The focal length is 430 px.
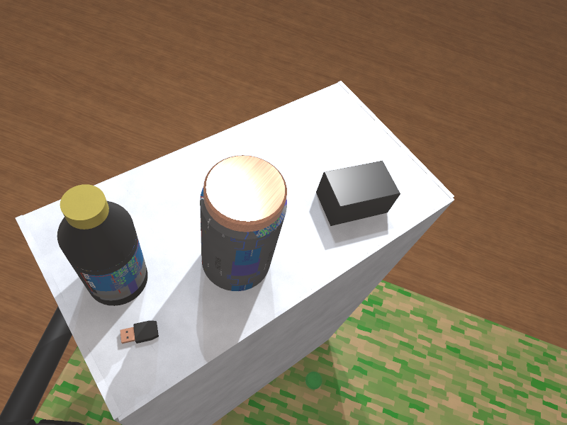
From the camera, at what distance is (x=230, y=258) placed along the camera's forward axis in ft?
1.204

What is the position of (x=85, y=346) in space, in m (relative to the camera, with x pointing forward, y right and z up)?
(0.389, -0.177, -0.120)

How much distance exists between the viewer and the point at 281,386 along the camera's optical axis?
1.032m

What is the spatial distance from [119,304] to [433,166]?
2330 millimetres

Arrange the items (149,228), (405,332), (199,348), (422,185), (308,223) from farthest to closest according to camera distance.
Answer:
(405,332) → (422,185) → (308,223) → (149,228) → (199,348)

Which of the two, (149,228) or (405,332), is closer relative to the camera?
(149,228)

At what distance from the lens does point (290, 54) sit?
9.159 ft

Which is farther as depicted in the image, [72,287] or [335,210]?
[335,210]

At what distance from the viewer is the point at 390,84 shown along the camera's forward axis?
278.7 cm

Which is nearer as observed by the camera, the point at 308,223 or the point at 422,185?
the point at 308,223

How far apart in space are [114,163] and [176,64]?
0.794 m

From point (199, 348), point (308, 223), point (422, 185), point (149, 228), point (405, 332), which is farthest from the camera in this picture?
point (405, 332)

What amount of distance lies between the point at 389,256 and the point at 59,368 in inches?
61.64

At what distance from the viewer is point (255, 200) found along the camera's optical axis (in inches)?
13.03

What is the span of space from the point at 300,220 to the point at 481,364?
0.901m

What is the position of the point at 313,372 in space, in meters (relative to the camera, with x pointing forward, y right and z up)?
(1.026, 0.071, -0.380)

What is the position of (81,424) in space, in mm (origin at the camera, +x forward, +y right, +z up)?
(903, -421, -442)

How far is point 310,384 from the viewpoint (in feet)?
3.322

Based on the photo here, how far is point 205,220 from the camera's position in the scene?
0.343 m

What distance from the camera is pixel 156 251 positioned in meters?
0.446

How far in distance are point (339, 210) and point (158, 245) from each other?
0.633 feet

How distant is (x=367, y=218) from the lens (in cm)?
50.6

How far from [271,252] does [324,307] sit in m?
0.226
